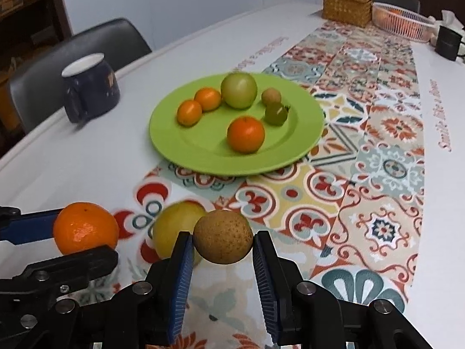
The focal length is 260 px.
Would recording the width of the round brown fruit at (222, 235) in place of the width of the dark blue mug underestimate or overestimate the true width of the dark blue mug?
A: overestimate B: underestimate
B
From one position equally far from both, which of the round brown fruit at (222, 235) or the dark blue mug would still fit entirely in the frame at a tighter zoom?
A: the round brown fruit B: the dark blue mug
A
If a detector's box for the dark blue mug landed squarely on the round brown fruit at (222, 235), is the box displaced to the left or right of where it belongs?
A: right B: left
A
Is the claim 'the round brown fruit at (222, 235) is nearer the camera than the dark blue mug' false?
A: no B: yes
A
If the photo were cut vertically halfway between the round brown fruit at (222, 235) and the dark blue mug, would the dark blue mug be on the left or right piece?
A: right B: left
B
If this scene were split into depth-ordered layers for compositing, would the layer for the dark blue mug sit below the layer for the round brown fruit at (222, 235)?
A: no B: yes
B
